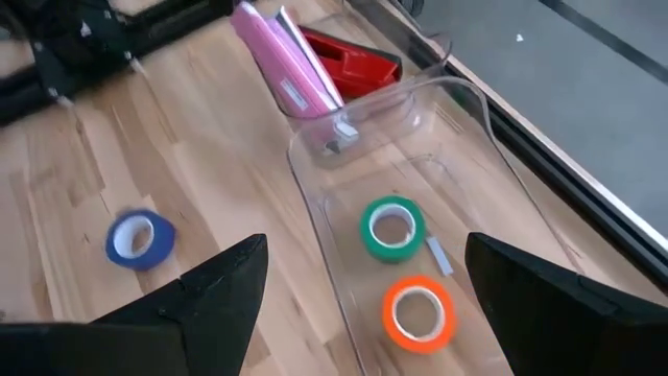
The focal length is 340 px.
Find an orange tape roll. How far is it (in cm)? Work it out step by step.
Location: (421, 285)
Opposite edges: (419, 276), (419, 353)
Span in pixels = 353 - 276 = 77 px
Physical span: about 6.1 cm
Depth = focal length * physical span / span in pixels = 340 * 6.1 / 77 = 26.9 cm
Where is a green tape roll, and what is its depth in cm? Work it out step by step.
Location: (392, 205)
Opposite edges: (381, 199), (405, 259)
Span in pixels = sqrt((405 - 381)^2 + (259 - 199)^2) = 65 px
Physical span: about 6.1 cm
Depth = focal length * physical span / span in pixels = 340 * 6.1 / 65 = 31.9 cm
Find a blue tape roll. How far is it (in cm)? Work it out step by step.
Location: (140, 219)
Opposite edges: (112, 226), (169, 255)
Span in pixels = sqrt((169 - 112)^2 + (255 - 226)^2) = 64 px
Physical span: about 6.7 cm
Depth = focal length * physical span / span in pixels = 340 * 6.7 / 64 = 35.6 cm
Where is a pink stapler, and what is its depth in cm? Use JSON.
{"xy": [300, 83], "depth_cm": 33.7}
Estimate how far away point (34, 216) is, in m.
0.395
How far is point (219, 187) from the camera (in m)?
0.387
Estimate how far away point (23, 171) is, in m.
0.425
